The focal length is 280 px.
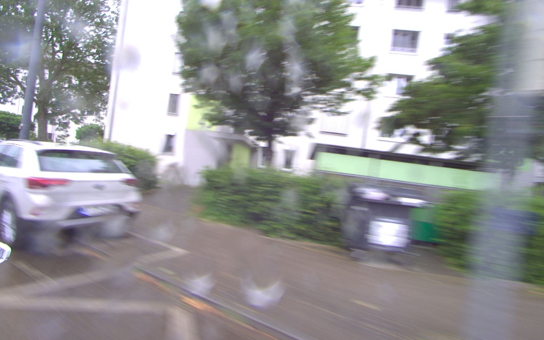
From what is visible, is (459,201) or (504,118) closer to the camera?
(504,118)

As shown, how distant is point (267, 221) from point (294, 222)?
2.13ft

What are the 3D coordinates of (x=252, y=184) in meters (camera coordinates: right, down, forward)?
(-0.49, 0.16, 6.76)

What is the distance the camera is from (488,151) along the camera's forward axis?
931 centimetres

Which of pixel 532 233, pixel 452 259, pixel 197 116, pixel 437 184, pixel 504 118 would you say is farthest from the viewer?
pixel 197 116

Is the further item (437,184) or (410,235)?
(437,184)

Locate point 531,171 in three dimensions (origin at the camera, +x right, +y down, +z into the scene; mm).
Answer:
(13465, -302, 14552)

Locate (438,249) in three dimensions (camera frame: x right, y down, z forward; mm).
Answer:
(3975, 1657, 6727)

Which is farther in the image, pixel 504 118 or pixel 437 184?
pixel 437 184

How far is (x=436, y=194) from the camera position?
7.13 m

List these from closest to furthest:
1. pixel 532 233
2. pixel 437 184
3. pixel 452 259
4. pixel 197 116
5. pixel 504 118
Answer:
1. pixel 504 118
2. pixel 532 233
3. pixel 452 259
4. pixel 437 184
5. pixel 197 116

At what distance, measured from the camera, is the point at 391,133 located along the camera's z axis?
10.2 meters

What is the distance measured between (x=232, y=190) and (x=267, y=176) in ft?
3.17

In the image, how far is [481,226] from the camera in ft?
18.2

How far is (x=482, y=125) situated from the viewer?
22.9 ft

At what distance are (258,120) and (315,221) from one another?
14.7 feet

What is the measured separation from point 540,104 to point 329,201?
4232mm

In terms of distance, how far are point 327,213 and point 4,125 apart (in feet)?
151

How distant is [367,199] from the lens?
503 centimetres

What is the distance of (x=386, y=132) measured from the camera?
8.97m

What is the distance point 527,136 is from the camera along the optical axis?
8.01ft

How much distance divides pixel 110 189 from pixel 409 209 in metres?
5.25

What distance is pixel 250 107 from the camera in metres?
8.57
